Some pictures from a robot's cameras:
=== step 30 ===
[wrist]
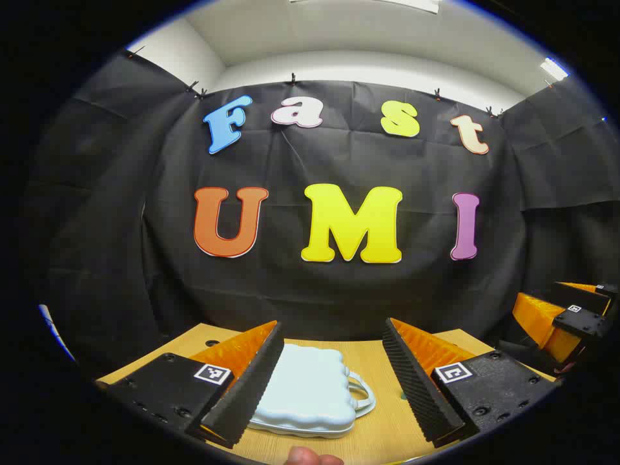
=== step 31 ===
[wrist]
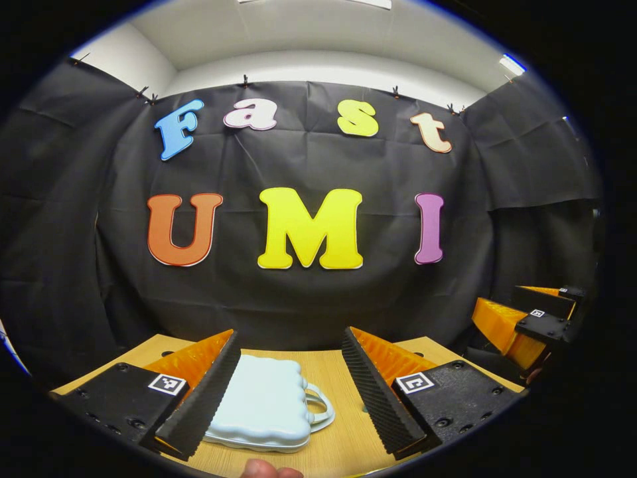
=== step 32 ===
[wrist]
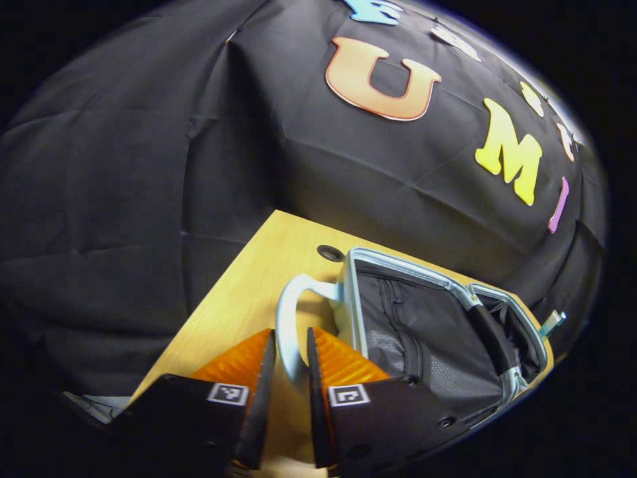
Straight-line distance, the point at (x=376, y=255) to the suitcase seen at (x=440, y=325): 13.6 cm.
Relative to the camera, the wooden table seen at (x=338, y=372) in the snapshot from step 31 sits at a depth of 51.5 cm.
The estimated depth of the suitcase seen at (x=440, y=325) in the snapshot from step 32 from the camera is 20.4 cm.
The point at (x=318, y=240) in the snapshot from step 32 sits 42.2 cm from the camera.
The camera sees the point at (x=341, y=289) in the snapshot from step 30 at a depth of 67.5 cm.
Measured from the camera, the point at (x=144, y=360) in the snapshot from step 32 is 42.7 cm away.
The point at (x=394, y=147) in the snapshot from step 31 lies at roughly 75.4 cm from the camera.
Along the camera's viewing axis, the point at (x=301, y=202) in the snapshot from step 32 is 50.1 cm out.
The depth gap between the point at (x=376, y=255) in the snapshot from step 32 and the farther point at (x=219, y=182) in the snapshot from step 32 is 18.5 cm.
